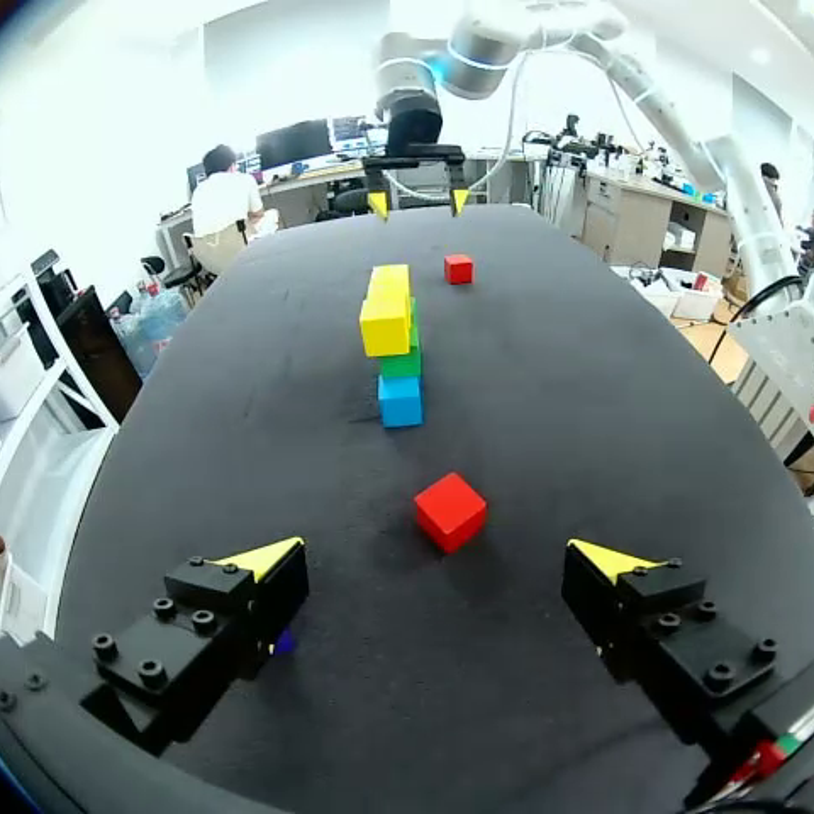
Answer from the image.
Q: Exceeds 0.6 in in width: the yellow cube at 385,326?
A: Yes.
